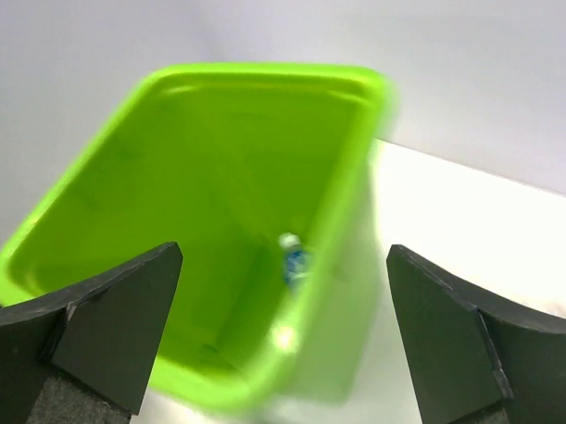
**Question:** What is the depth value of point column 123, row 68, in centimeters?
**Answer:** 74.6

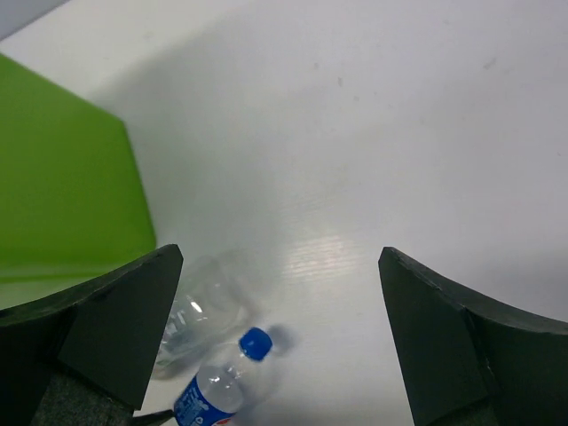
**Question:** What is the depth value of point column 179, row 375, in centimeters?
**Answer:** 40.9

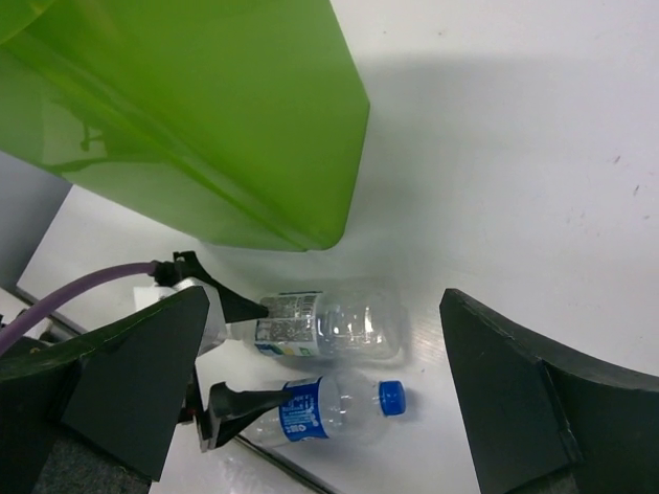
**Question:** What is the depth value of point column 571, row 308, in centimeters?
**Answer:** 36.8

